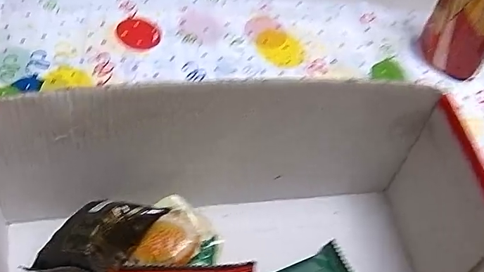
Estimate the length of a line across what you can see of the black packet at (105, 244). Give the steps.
True size ≈ 4.1 cm
Opposite edges: (71, 215), (127, 262)
Size in pixels = √((127 - 71)² + (262 - 215)²) = 73 px
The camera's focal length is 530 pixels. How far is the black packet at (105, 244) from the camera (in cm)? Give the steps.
Depth = focal length × true size / size in pixels = 530 × 4.1 / 73 = 29.8 cm
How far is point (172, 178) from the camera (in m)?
0.328
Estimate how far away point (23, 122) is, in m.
0.266
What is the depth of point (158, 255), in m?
0.299
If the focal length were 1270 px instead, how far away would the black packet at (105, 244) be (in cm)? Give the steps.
Depth = focal length × true size / size in pixels = 1270 × 4.1 / 73 = 71.3 cm
